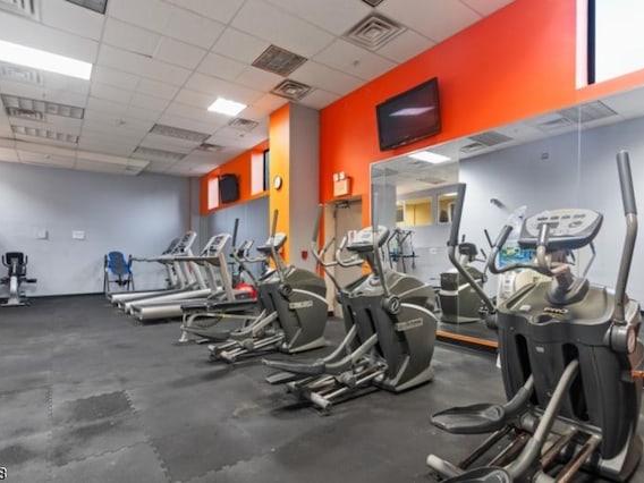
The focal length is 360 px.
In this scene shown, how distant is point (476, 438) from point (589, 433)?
0.62m

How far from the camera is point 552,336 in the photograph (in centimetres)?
183

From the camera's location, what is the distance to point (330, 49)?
4740 mm

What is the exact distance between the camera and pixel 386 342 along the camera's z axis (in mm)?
2931

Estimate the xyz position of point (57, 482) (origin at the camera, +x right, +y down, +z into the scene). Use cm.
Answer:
(-135, 123, 177)

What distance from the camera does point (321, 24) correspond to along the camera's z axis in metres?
4.22

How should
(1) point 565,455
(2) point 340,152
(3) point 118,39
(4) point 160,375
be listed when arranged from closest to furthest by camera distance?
(1) point 565,455, (4) point 160,375, (3) point 118,39, (2) point 340,152

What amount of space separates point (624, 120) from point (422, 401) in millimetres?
3175

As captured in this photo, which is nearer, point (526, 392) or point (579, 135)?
point (526, 392)

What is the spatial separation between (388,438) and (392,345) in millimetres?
784

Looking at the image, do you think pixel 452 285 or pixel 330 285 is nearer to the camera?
pixel 452 285

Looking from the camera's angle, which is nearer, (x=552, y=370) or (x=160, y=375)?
(x=552, y=370)

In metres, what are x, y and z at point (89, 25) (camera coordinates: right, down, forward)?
(-2.70, -2.50, 4.03)

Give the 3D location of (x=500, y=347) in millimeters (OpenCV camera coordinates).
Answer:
(1010, 602, 2076)

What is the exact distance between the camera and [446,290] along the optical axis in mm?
5244

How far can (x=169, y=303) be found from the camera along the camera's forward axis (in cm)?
624

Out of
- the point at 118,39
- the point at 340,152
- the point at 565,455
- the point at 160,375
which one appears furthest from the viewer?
the point at 340,152

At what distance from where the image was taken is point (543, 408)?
1.97 metres

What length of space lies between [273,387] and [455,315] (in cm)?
298

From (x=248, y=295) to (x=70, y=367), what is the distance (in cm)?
352

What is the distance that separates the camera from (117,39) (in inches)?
170

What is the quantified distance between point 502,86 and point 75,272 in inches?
437

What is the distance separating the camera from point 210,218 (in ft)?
37.5
